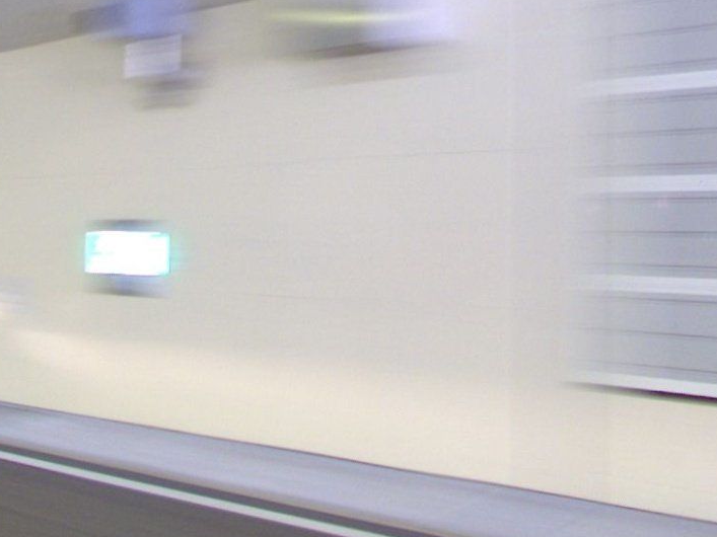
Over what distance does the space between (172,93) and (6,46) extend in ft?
6.99

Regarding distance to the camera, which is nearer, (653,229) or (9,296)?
(653,229)

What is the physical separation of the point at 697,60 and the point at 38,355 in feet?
18.2

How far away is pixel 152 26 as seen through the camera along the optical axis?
698 centimetres

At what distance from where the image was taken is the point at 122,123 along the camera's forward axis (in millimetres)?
7608

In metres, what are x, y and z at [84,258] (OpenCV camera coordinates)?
(-2.19, -0.07, 7.88)

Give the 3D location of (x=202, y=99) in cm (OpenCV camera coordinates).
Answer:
(-112, -117, 711)

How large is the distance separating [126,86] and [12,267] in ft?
6.52

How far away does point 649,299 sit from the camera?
17.9 ft

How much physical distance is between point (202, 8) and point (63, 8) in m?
1.57

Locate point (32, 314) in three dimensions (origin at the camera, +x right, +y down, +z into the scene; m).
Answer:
(-2.75, 0.38, 8.26)

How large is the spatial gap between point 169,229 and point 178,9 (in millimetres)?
1559

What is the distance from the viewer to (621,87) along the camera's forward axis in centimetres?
551

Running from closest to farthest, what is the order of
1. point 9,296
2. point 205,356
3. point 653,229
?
point 653,229 → point 205,356 → point 9,296

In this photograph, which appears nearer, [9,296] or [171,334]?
[171,334]

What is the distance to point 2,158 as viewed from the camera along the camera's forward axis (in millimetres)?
8483

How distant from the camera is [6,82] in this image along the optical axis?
8407 mm

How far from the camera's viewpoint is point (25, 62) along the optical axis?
824 centimetres

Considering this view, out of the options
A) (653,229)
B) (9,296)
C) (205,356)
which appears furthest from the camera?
(9,296)

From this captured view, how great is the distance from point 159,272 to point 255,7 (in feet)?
6.58

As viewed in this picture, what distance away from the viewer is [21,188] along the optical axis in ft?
27.3

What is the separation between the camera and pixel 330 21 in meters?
6.18

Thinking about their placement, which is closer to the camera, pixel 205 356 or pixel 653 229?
pixel 653 229
